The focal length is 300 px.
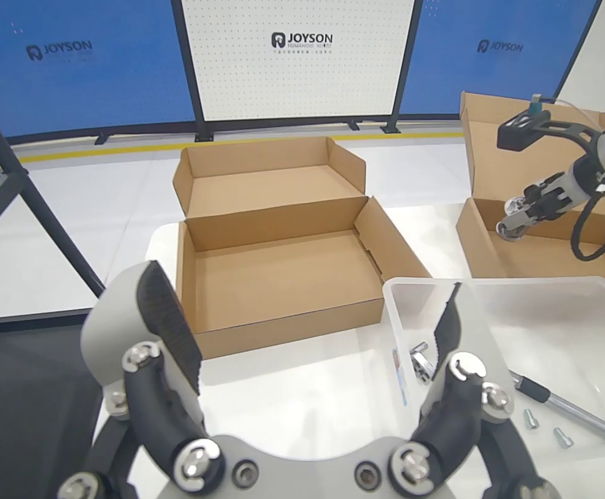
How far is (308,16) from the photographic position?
5.693 ft

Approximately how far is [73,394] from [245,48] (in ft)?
6.398

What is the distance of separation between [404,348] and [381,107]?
225.3cm

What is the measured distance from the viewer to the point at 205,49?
1733 mm

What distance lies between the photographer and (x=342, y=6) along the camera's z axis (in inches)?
68.30

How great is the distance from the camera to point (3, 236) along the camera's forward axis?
137.2cm

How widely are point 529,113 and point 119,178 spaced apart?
1.932 metres

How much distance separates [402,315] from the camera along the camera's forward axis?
0.387 metres

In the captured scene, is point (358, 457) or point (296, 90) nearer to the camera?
point (358, 457)

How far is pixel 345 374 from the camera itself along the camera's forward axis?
0.360m

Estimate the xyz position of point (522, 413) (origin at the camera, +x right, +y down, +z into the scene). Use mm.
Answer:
(260, 193, 328)

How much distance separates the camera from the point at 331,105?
2.109m

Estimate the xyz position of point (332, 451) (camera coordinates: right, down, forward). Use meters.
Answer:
(0.033, 0.217, 0.298)

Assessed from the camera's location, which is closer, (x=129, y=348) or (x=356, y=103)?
(x=129, y=348)

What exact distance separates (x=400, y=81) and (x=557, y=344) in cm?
214.6

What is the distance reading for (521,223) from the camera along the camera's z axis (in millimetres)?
424

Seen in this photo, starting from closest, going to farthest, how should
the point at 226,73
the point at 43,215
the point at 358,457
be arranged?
the point at 358,457 < the point at 43,215 < the point at 226,73

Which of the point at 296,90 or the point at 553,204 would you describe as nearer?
the point at 553,204

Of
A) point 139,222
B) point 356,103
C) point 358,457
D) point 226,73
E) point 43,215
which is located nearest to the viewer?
point 358,457

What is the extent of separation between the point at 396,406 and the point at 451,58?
2426 mm

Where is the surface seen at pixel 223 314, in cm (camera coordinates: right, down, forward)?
(-11.5, 9.5, 41.7)

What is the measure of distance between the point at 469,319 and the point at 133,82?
2.232 meters

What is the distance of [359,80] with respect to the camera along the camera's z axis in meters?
2.029
